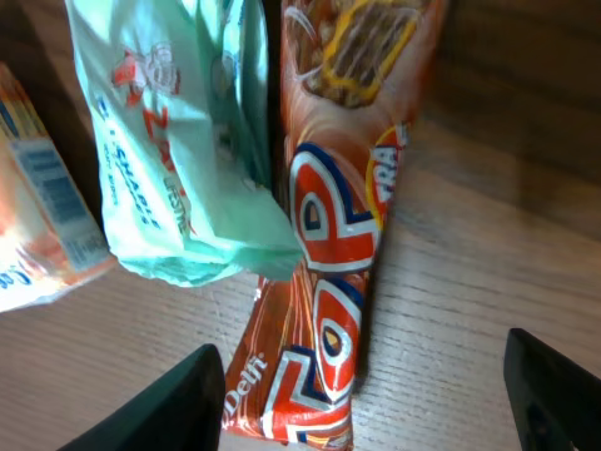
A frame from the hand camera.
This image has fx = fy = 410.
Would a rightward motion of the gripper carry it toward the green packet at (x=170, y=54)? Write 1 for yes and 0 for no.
0
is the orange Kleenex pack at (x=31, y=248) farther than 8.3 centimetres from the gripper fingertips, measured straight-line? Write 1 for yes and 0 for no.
1
